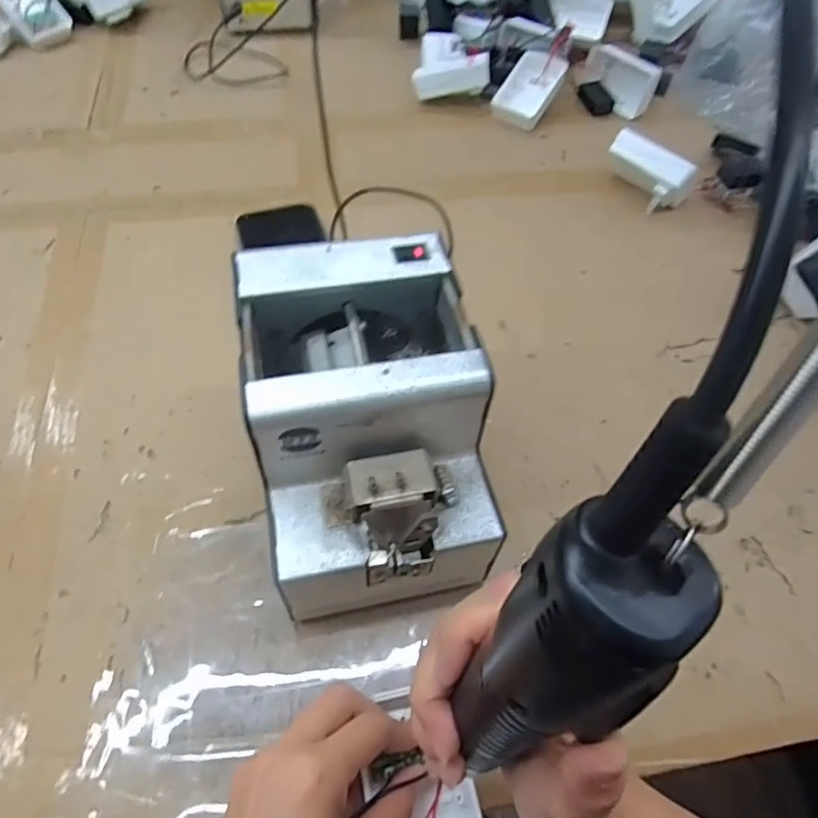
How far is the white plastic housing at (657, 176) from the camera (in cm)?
60.6
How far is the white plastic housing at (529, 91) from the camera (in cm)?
69.1
